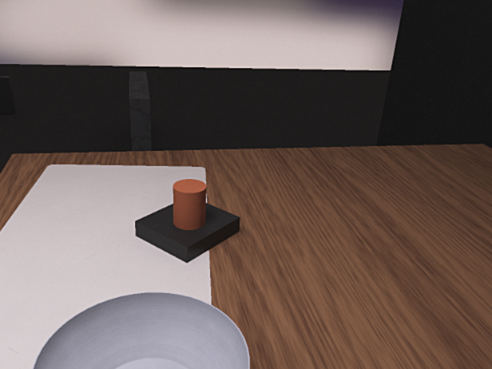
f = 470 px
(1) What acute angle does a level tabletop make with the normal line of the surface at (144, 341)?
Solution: 47°
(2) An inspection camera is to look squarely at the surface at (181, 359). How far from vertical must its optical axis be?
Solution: 39°
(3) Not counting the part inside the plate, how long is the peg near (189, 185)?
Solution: 2 inches
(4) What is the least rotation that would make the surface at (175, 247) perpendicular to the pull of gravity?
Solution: 90°
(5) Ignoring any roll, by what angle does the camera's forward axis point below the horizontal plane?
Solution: 25°
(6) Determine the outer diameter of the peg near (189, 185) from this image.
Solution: 2 inches
